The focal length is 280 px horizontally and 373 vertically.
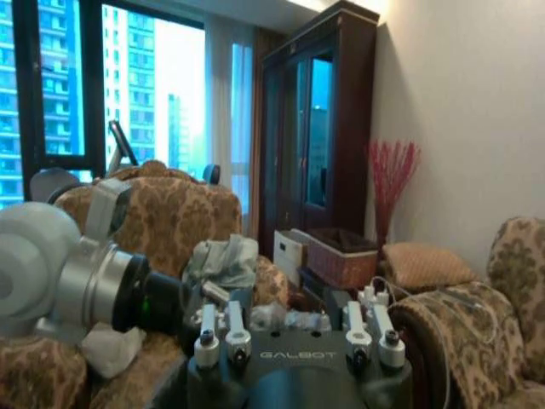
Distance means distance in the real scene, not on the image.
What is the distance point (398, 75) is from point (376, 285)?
1.383 metres

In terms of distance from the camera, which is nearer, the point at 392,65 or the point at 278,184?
the point at 392,65

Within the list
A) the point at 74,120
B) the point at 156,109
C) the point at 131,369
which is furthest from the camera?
the point at 156,109

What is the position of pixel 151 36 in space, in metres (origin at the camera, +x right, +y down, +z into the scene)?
(-1.467, -1.527, 3.270)

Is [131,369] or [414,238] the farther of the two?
[414,238]

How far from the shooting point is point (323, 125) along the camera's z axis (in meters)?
2.523

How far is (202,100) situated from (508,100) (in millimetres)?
3122

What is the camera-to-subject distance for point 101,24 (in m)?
3.026

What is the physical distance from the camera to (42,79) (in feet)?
9.276

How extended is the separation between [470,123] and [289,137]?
170.4cm

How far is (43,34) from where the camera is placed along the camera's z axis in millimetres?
2796

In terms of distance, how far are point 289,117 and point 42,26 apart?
259.0cm

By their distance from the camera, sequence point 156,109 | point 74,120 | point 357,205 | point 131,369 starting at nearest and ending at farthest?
point 131,369
point 357,205
point 74,120
point 156,109

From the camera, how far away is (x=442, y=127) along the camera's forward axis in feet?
6.405

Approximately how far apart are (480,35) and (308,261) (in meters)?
1.552

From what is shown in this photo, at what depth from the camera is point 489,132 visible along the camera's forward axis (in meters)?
1.702

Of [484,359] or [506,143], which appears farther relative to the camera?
[506,143]

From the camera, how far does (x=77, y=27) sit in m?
2.925

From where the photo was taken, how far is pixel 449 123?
191.1 cm

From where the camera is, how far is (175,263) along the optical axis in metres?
1.489

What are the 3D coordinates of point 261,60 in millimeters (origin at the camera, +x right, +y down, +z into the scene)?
(-170, -1436, 3602)

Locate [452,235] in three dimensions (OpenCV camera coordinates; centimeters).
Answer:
(122.0, 14.1, 189.1)

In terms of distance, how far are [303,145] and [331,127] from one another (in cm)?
43.0
